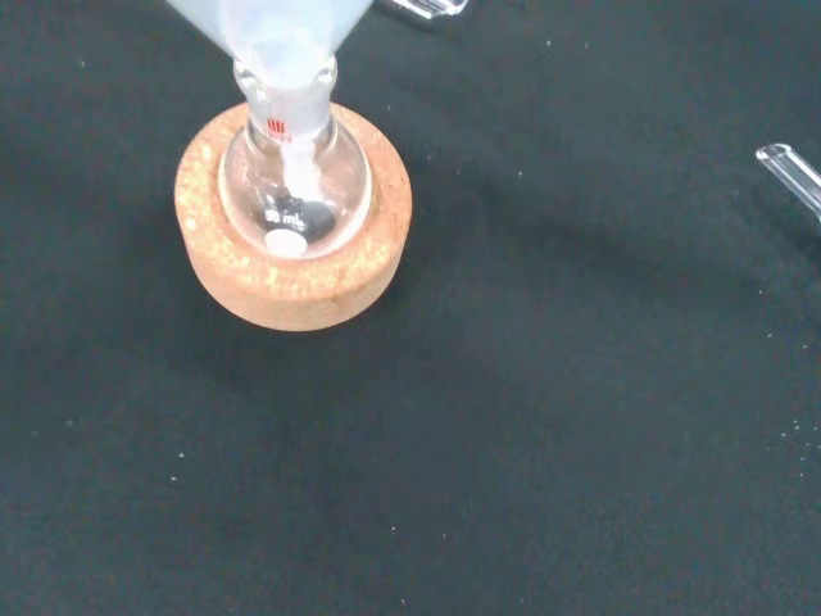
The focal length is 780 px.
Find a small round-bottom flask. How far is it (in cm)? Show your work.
Pixel: (295, 172)
Edges: (221, 163), (364, 155)
Span in pixels = √((364 - 221)² + (163 - 155)²) = 143 px
True span ≈ 4.6 cm
Distance from the camera = focal length · true span / span in pixels = 780 · 4.6 / 143 = 25.1 cm
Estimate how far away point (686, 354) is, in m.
0.297
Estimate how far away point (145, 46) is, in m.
0.311
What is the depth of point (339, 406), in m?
0.269
